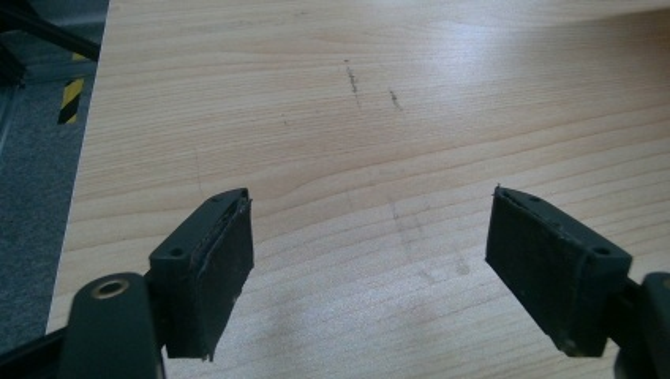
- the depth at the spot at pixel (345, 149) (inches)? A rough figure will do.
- Maybe 7 inches.
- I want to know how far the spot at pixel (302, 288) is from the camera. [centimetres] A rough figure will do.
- Close to 14 centimetres.
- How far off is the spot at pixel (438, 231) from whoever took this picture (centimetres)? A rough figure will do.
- It's roughly 16 centimetres from the lens.
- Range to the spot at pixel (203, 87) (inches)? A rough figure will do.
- I'd say 8 inches.
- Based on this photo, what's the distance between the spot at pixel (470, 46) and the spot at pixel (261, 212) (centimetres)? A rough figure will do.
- Just about 17 centimetres.
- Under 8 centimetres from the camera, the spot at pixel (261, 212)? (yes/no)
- No.
